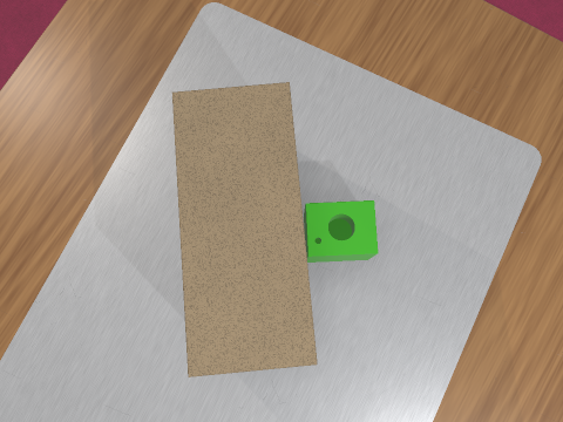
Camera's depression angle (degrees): 80
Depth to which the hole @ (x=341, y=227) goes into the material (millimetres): 28
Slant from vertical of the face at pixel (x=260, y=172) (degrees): 90
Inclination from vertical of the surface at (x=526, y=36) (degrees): 90
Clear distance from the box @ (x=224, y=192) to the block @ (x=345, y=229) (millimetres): 6
